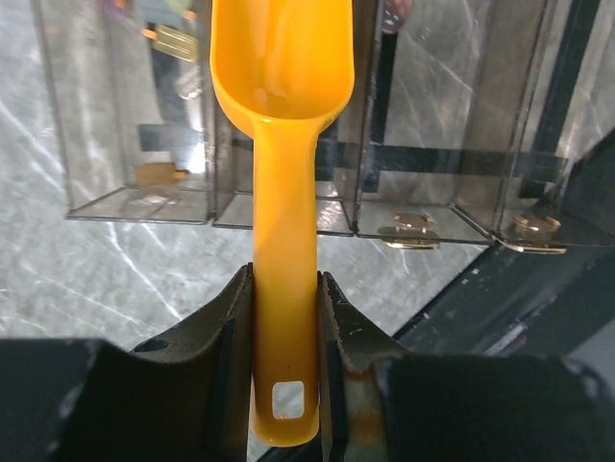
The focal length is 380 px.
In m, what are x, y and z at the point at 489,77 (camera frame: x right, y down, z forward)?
(0.118, -0.100, 0.240)

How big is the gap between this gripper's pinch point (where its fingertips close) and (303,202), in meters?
0.034

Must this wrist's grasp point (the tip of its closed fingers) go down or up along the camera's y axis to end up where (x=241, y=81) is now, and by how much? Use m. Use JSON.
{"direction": "up", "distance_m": 0.077}

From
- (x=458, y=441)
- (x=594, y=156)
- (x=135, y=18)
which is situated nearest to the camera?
(x=458, y=441)

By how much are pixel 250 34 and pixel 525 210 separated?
0.733ft

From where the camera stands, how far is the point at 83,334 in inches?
12.19

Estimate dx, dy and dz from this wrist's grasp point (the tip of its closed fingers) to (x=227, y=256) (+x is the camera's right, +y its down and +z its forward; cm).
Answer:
(-5.4, 0.0, 13.6)

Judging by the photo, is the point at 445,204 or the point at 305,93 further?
the point at 445,204

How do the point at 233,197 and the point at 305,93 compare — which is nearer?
the point at 305,93

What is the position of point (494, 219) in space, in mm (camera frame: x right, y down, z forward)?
(130, -9, 257)

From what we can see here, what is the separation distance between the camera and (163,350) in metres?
0.071

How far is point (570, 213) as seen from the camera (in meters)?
0.270

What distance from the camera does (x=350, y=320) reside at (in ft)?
0.312

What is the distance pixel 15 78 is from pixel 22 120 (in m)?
0.026

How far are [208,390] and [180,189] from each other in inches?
8.68

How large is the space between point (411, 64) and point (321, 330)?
0.196 metres

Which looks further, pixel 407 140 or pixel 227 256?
pixel 227 256

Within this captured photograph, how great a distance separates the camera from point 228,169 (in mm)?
260

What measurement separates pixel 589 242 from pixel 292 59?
19.4 cm

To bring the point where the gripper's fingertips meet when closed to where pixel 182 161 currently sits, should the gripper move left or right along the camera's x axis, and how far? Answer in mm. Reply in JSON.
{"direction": "left", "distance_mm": 80}

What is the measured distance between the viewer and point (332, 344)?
3.15 inches

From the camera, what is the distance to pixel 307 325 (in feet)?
0.417

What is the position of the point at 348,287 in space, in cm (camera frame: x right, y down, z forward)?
(3.3, 4.2, 29.5)

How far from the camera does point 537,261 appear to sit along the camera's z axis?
0.925 ft

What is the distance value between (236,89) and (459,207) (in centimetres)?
19.1

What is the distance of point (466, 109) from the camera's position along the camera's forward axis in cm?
24.7

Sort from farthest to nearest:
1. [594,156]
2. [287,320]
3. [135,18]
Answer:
1. [594,156]
2. [135,18]
3. [287,320]
